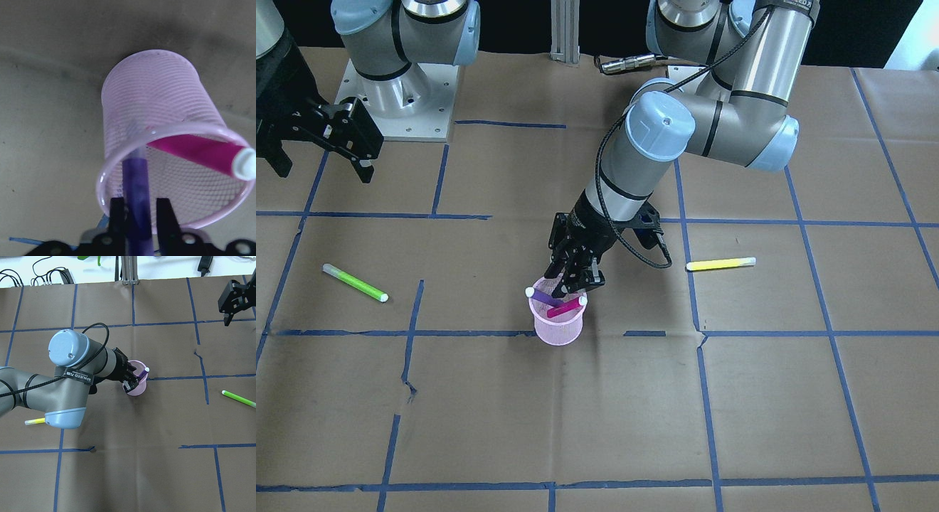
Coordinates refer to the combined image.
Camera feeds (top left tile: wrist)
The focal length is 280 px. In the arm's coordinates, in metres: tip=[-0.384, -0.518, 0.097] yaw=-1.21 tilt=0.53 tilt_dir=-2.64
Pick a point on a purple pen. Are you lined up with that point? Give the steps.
Purple pen: pixel (137, 185)
Where the gripper would land: (142, 211)
Offset right in the image ≈ -0.002 m
Offset up in the image ≈ 0.019 m
Image right, in the arm's axes = (cos(yaw), sin(yaw)) = (cos(-1.21), sin(-1.21)) = (0.353, -0.936)
Image up, in the arm's axes = (-sin(yaw), cos(yaw)) = (0.936, 0.353)
Move = offset right × image right + offset up × image up = -0.002 × (0.353, -0.936) + 0.019 × (0.936, 0.353) = (0.017, 0.009) m
New position = tip + move = (-0.384, -0.518) + (0.017, 0.009) = (-0.367, -0.509) m
Distance to move = √(0.017² + 0.009²) = 0.019 m
Lined up (within 0.02 m)? 0.019 < 0.02, so yes
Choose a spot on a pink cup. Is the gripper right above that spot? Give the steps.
Pink cup: pixel (156, 90)
Where the gripper would land: (142, 211)
Offset right in the image ≈ 0.014 m
Offset up in the image ≈ 0.050 m
Image right, in the arm's axes = (cos(yaw), sin(yaw)) = (cos(-1.21), sin(-1.21)) = (0.353, -0.936)
Image up, in the arm's axes = (-sin(yaw), cos(yaw)) = (0.936, 0.353)
Move = offset right × image right + offset up × image up = 0.014 × (0.353, -0.936) + 0.050 × (0.936, 0.353) = (0.052, 0.005) m
New position = tip + move = (-0.384, -0.518) + (0.052, 0.005) = (-0.332, -0.513) m
Distance to move = √(0.052² + 0.005²) = 0.052 m
Lined up (within 0.02 m)? 0.052 ≥ 0.02, so no
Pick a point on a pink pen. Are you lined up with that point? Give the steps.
Pink pen: pixel (199, 152)
Where the gripper would land: (142, 211)
Offset right in the image ≈ 0.032 m
Offset up in the image ≈ 0.029 m
Image right, in the arm's axes = (cos(yaw), sin(yaw)) = (cos(-1.21), sin(-1.21)) = (0.353, -0.936)
Image up, in the arm's axes = (-sin(yaw), cos(yaw)) = (0.936, 0.353)
Move = offset right × image right + offset up × image up = 0.032 × (0.353, -0.936) + 0.029 × (0.936, 0.353) = (0.038, -0.020) m
New position = tip + move = (-0.384, -0.518) + (0.038, -0.020) = (-0.346, -0.538) m
Distance to move = √(0.038² + (-0.020)²) = 0.043 m
Lined up (within 0.02 m)? 0.043 ≥ 0.02, so no
